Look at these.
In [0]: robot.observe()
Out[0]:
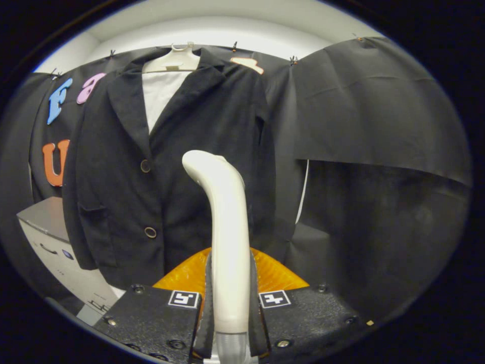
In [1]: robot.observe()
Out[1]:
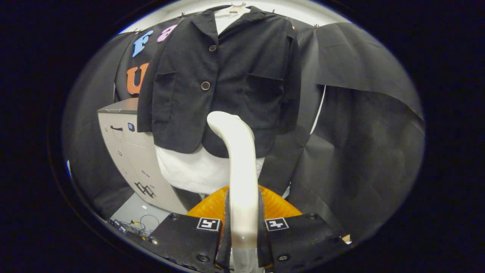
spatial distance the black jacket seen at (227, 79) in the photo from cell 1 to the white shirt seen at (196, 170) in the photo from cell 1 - 28.9 cm
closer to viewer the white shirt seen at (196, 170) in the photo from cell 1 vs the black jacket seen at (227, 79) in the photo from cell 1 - the black jacket
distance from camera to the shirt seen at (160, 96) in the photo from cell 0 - 23.4 cm
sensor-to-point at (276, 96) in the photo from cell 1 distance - 28.1 cm
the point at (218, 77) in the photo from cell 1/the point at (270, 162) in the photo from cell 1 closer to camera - the point at (218, 77) in the photo from cell 1
